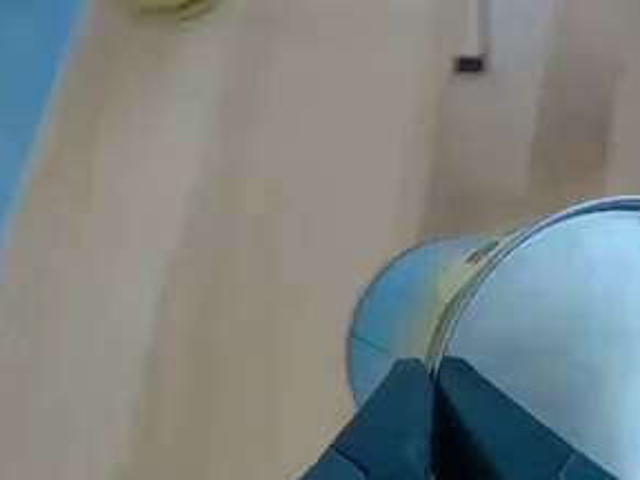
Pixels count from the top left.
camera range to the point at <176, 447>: 0.299 meters.
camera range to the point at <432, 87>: 0.329 meters.
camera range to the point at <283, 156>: 0.332 meters.
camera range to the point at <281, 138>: 0.335 meters.
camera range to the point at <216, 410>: 0.300 meters.
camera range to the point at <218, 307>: 0.315 meters.
